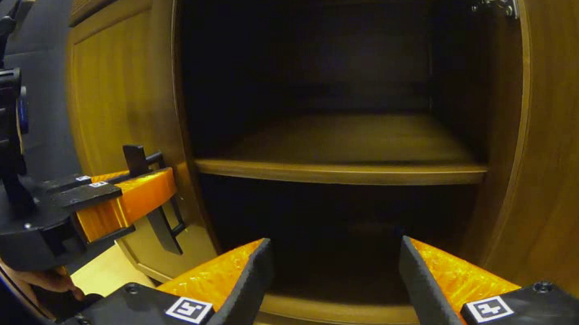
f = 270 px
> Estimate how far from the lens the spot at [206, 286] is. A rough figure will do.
roughly 10 centimetres
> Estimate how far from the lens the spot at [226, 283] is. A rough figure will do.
roughly 11 centimetres
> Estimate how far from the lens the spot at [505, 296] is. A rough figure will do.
roughly 6 centimetres
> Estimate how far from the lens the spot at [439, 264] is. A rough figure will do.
roughly 10 centimetres
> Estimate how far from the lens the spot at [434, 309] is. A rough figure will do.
roughly 8 centimetres
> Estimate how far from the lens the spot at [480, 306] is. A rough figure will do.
roughly 6 centimetres
